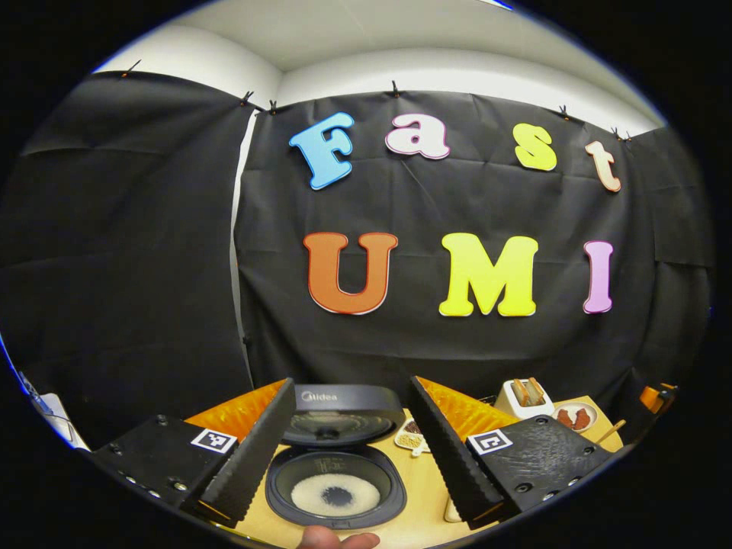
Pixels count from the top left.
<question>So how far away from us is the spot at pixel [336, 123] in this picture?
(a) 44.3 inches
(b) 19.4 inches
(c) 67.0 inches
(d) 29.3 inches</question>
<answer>d</answer>
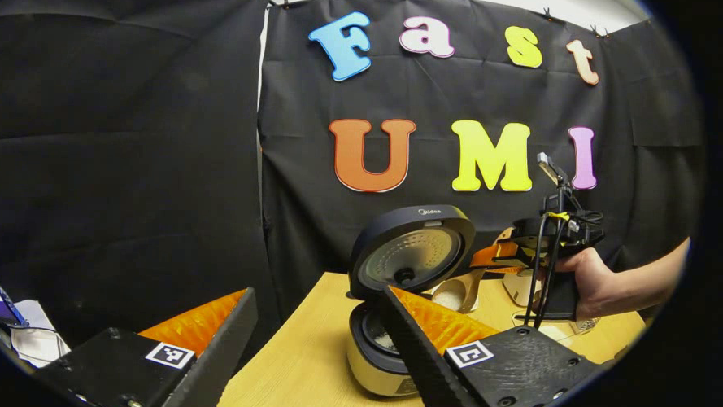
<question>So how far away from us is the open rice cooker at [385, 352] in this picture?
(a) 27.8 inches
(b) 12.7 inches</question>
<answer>b</answer>
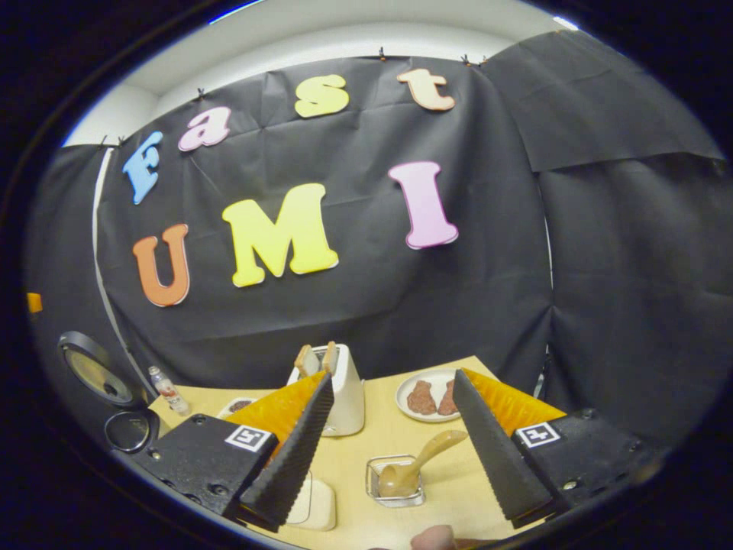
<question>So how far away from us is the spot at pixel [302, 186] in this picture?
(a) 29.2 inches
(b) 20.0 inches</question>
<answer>a</answer>
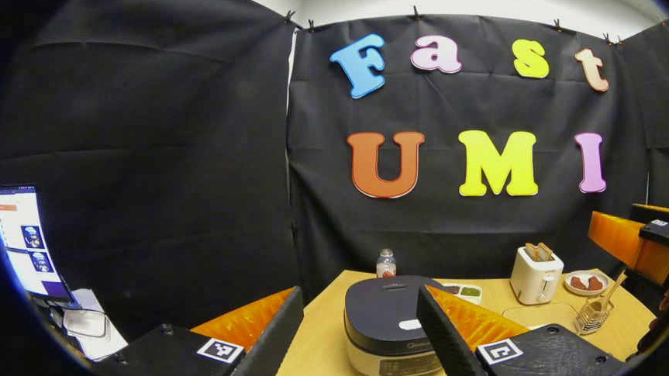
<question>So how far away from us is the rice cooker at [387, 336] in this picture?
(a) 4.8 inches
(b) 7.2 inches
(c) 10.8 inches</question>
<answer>c</answer>
